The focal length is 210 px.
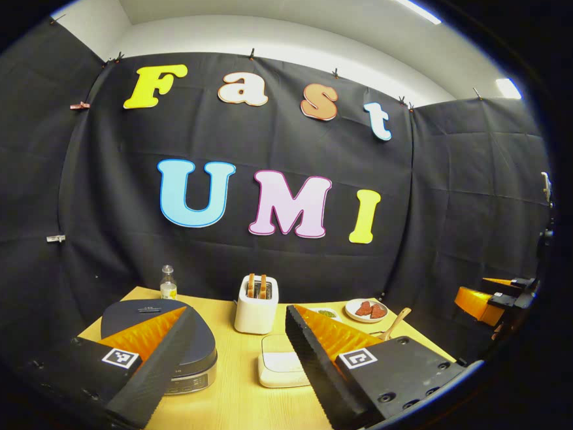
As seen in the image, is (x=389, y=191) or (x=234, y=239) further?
(x=389, y=191)

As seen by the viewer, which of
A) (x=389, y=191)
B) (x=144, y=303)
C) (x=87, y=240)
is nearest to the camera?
(x=144, y=303)

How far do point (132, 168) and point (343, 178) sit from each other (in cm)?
91.7

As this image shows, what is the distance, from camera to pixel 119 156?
0.66 m

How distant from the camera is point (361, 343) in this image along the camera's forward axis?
0.291ft

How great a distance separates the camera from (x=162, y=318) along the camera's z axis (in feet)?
0.34

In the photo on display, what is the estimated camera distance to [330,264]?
890 millimetres

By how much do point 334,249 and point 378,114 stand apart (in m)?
0.85

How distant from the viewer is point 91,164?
1.971ft

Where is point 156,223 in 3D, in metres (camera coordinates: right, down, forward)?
(-0.515, 0.039, 0.716)

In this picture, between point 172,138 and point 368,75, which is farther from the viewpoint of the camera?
point 368,75

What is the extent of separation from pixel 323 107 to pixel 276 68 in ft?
1.09

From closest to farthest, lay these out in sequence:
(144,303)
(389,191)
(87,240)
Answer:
(144,303) → (87,240) → (389,191)

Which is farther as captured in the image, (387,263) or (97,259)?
(387,263)

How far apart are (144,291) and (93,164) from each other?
0.70 m

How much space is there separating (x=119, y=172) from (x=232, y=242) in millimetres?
600

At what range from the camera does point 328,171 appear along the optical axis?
0.87 meters

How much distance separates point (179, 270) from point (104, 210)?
447 millimetres

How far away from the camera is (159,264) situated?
72.0 cm

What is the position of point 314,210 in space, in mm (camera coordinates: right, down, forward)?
(117, -23, 861)

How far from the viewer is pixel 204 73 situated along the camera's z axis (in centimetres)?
72.0

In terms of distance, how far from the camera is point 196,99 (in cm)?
72.3

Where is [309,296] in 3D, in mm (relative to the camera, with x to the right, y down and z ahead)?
(118, 410, 876)
